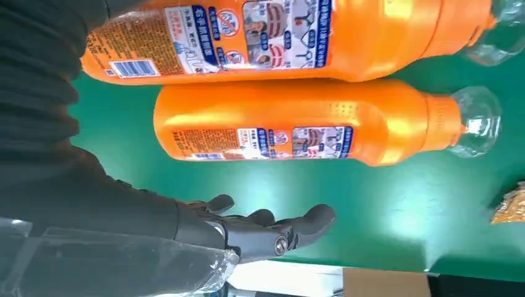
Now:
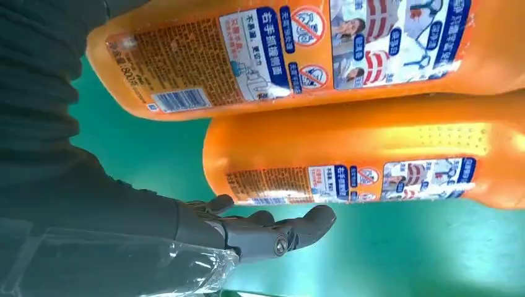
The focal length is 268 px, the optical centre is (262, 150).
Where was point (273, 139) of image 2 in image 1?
[211, 105]
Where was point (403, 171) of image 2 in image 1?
[306, 135]
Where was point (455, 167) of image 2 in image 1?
[340, 133]
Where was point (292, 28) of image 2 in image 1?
[217, 22]
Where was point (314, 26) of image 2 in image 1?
[233, 23]
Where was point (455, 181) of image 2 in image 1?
[341, 144]
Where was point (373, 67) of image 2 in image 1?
[275, 55]
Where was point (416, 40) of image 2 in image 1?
[301, 40]
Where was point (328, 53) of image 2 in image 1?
[244, 43]
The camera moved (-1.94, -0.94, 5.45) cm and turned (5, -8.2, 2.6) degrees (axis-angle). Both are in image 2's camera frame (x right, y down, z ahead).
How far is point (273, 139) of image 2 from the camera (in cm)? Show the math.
Match in image 1: (211, 105)
Lens distortion: small
Without the rotation = (211, 105) rotated by (-5, 8.2, -2.6) degrees = (249, 131)
Shift in x = 249 − 273 = -24 px
Pixels from centre = 249 − 262 = -13 px
Depth = (focal length × move right − pixels from centre × move ahead) / shift = (268 × (-1.94) − (-13) × 5.45) / (-24) = (-519.92 − (-70.85)) / (-24) = -449.07 / (-24) = 18.7 cm
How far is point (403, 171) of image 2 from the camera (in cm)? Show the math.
Match in image 1: (306, 135)
Lens distortion: small
Without the rotation = (306, 135) rotated by (-5, 8.2, -2.6) degrees = (346, 155)
Shift in x = 346 − 403 = -57 px
Pixels from centre = 346 − 262 = 84 px
Depth = (focal length × move right − pixels from centre × move ahead) / shift = (268 × (-1.94) − 84 × 5.45) / (-57) = (-519.92 − 457.8) / (-57) = -977.72 / (-57) = 17.2 cm
